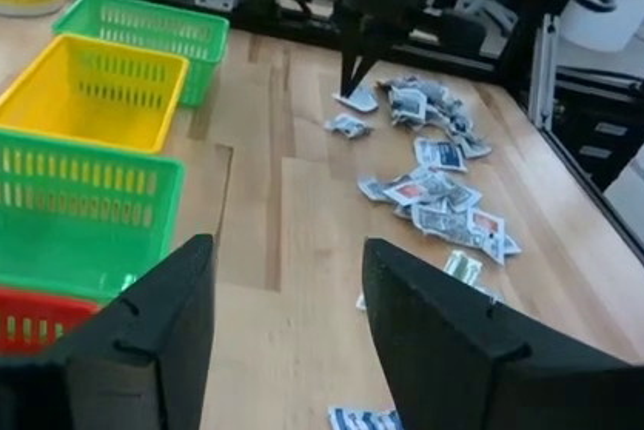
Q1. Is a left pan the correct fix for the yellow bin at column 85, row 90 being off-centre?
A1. Yes.

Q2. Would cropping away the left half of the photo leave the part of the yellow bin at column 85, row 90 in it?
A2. No.

